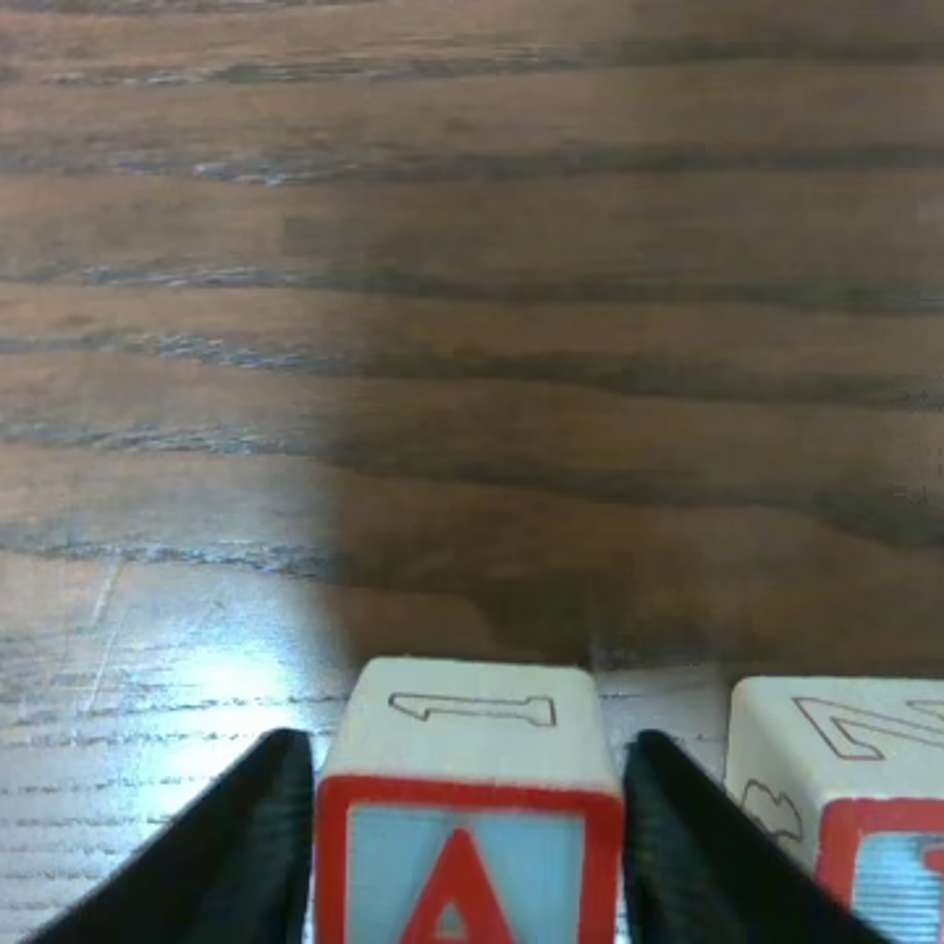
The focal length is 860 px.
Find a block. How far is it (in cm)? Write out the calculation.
Pixel: (468, 801)
Endpoints: (315, 801), (620, 801)
Size in the image = 620 - 315 = 305 px
True size ≈ 2.8 cm
Depth = focal length × true size / size in the image = 860 × 2.8 / 305 = 7.9 cm
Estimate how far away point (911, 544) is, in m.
0.107
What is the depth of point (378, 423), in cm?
10.8
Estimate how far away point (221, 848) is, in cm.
6.6
